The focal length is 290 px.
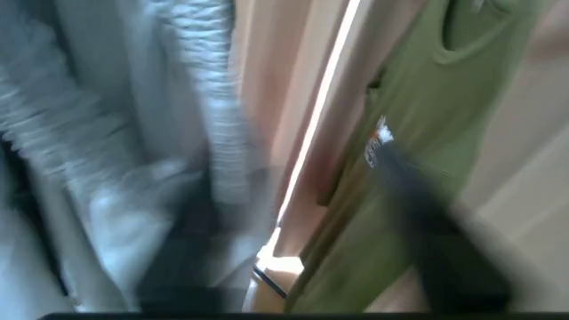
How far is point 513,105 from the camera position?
0.400m

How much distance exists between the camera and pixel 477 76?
15.21 inches

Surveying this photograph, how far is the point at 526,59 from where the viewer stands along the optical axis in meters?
0.366

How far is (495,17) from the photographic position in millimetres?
353

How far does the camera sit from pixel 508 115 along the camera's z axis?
410mm

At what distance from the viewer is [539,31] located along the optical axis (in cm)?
34.5

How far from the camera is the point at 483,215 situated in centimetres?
51.3
